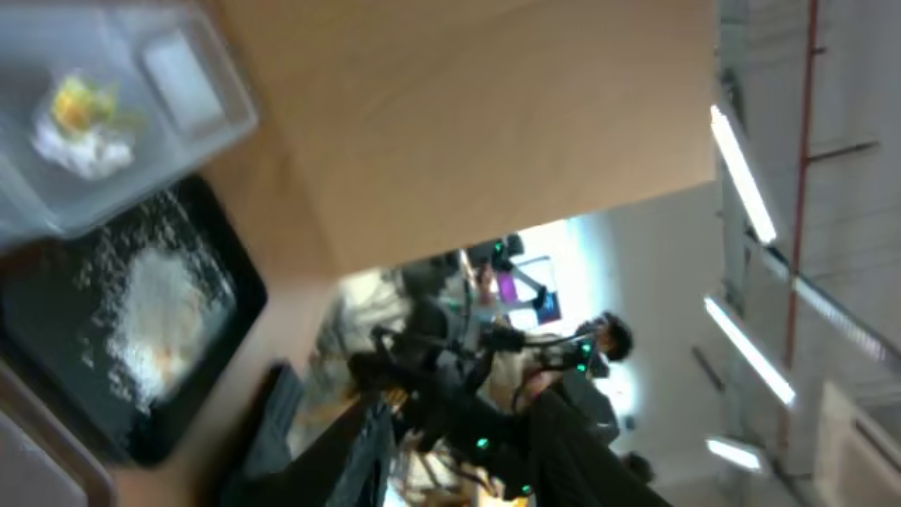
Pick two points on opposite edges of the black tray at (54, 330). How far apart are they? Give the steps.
Physical span ≈ 19.1 cm
Opposite edges: (86, 236), (190, 423)
Span in the image = √((190 − 86)² + (423 − 236)²) = 214 px
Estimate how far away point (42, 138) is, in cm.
36.4
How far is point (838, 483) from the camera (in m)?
3.087
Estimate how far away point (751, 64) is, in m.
2.805
